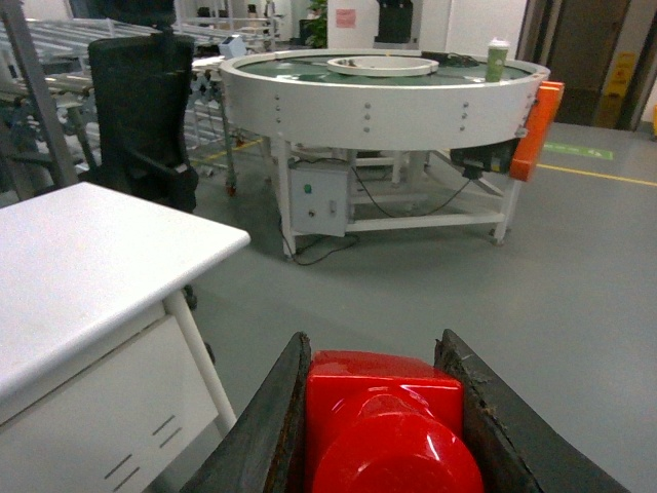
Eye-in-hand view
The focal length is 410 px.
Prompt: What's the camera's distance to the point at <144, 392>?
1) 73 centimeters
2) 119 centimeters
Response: 1

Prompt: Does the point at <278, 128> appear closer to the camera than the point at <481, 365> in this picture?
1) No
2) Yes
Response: 1

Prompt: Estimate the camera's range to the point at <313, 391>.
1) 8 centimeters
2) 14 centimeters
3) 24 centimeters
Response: 1

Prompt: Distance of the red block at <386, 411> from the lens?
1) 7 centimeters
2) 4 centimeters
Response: 1

